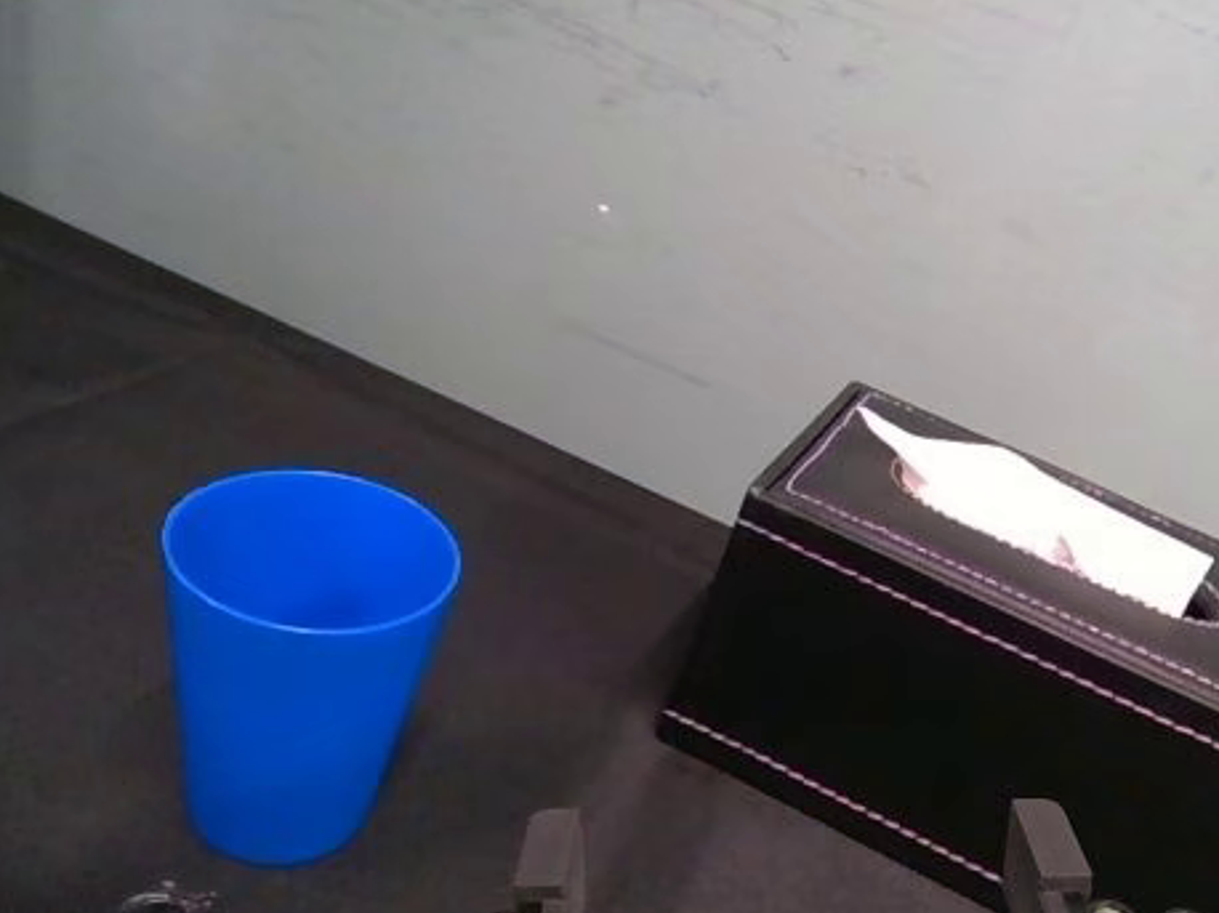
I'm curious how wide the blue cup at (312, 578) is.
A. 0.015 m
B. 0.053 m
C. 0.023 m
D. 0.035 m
B.

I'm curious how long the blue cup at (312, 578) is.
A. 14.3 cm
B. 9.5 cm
B.

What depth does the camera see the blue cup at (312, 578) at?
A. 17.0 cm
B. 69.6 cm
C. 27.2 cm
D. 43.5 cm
C.

